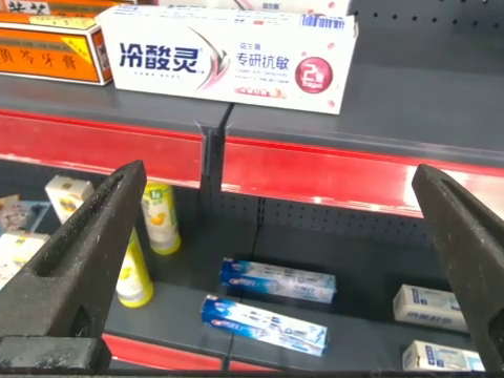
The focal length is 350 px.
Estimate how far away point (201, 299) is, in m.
0.633
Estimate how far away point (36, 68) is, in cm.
31.2
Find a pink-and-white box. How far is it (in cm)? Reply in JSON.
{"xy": [230, 58], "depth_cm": 27.0}
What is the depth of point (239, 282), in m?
0.634
